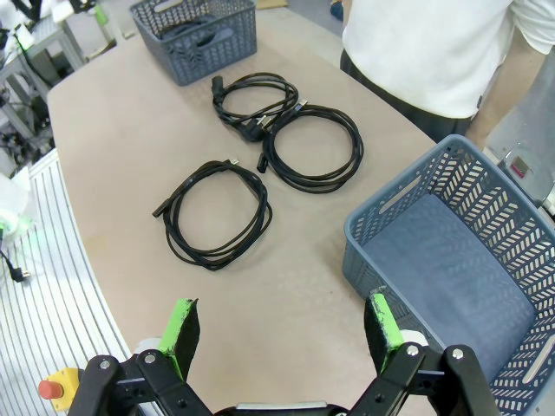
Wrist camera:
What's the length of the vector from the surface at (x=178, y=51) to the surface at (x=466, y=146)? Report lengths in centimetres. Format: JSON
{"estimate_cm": 52.6}
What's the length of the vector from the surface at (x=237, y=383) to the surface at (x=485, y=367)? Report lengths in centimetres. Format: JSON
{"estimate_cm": 33.6}
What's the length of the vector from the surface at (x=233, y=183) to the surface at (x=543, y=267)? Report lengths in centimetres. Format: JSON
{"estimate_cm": 48.1}
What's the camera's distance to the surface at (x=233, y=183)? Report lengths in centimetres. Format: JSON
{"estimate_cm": 49.0}
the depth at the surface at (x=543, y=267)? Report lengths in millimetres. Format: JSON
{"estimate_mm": 313}
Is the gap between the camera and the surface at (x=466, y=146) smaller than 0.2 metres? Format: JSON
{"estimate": false}
